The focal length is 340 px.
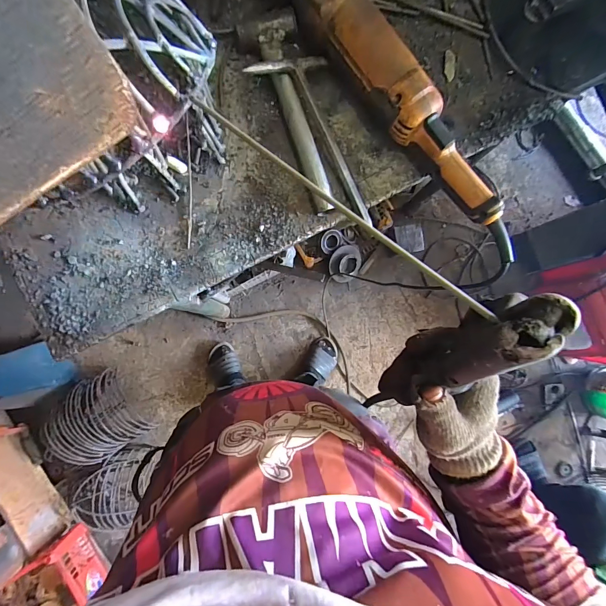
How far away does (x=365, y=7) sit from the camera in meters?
0.35

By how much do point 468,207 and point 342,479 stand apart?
12.11 inches

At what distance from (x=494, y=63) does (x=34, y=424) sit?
1509mm

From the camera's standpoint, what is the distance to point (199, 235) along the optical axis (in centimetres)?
39.5

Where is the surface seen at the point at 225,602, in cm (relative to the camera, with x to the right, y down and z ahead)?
(-3.7, 14.3, 16.4)

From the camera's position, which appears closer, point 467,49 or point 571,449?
point 467,49

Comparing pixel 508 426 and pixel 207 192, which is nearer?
pixel 207 192

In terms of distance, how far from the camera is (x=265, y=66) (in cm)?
36.8

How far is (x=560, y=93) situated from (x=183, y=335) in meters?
1.18

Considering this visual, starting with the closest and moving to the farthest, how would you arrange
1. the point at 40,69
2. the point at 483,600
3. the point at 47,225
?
the point at 40,69, the point at 483,600, the point at 47,225

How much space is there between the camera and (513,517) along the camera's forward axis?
294mm

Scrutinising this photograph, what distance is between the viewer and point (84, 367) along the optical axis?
1230mm

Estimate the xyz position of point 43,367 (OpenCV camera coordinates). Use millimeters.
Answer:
(-845, 211, 1119)

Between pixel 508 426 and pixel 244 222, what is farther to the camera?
pixel 508 426

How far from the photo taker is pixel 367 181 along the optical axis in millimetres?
414

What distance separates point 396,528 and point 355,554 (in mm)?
44

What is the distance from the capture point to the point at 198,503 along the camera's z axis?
250 mm

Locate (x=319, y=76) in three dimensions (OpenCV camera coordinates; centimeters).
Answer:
(2.0, -27.9, 42.3)

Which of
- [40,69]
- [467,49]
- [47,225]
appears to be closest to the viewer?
[40,69]

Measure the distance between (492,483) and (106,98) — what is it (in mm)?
374

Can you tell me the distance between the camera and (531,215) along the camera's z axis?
4.314 feet

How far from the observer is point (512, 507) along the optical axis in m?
0.29

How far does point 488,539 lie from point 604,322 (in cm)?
118.2
